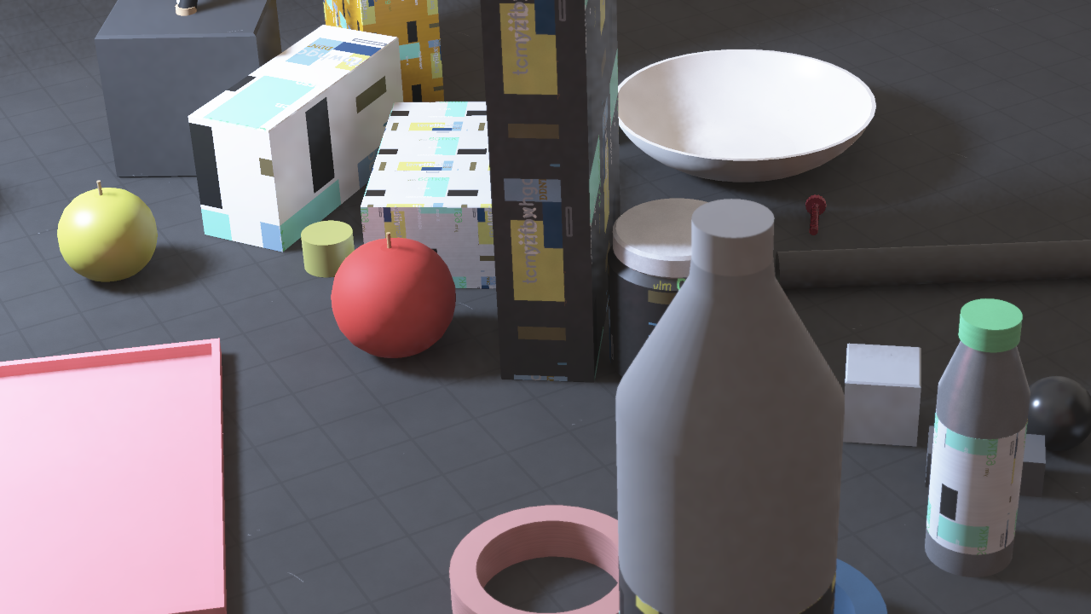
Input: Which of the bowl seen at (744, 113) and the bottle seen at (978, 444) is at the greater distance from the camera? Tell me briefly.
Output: The bowl is more distant.
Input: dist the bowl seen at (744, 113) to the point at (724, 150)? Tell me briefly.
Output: Somewhere around 0.06 m.
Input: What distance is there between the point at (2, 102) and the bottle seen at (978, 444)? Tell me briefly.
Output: My estimate is 0.92 m.
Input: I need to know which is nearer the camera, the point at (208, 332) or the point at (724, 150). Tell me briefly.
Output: The point at (208, 332) is closer to the camera.
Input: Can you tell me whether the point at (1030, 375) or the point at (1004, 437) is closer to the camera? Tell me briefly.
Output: The point at (1004, 437) is nearer the lens.
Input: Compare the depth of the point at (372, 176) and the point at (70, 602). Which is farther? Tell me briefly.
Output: My answer is the point at (372, 176).
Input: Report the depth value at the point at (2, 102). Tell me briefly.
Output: It's about 1.57 m away.
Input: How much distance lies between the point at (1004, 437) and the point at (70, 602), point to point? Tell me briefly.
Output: About 0.49 m apart.
